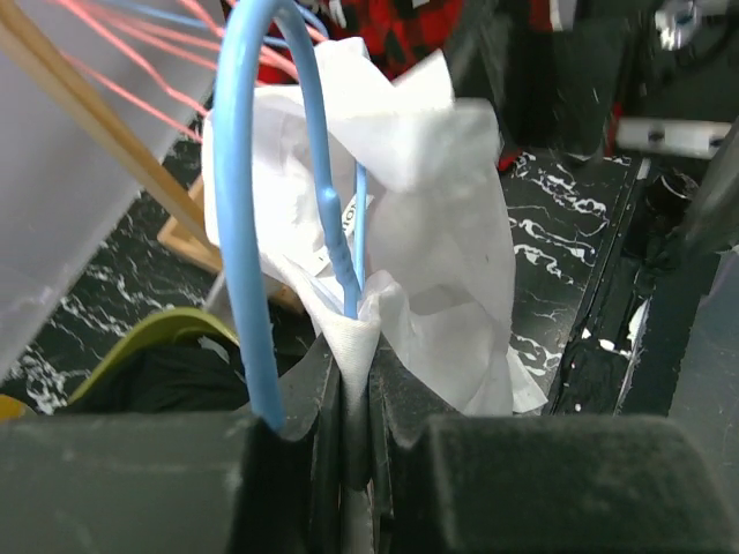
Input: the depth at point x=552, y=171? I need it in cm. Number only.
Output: 67.1
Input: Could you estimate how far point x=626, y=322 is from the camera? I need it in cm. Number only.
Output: 57.7
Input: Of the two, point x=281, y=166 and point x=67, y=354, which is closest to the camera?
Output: point x=281, y=166
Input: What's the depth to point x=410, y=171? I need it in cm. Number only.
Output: 14.7
